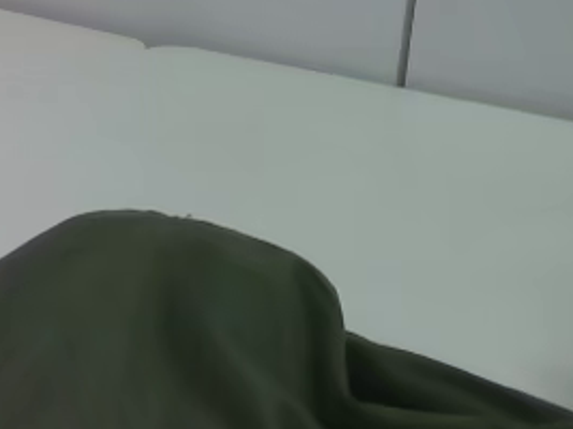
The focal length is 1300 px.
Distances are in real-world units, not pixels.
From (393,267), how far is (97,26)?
1.425 feet

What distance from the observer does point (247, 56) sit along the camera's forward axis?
88.4cm

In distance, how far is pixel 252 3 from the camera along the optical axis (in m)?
0.87

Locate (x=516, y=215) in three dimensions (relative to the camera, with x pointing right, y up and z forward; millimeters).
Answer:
(113, -1, 638)

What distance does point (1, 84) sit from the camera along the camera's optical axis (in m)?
0.76

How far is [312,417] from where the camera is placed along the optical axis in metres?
0.41

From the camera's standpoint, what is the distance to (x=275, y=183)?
0.65 meters

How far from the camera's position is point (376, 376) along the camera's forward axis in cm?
42.9

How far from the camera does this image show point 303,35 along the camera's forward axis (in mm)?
863

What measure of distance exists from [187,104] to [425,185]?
0.17m

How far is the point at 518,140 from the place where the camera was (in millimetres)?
760

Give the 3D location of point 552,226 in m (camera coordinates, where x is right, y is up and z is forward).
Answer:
(0.128, -0.006, 0.626)

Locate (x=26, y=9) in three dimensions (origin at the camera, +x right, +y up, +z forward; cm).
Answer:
(-18.7, 14.8, 94.2)

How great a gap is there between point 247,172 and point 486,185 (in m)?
0.12

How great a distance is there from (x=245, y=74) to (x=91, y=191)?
0.25 metres

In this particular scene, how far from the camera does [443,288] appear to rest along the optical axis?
1.781 ft

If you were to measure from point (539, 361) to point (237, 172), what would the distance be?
0.721 ft
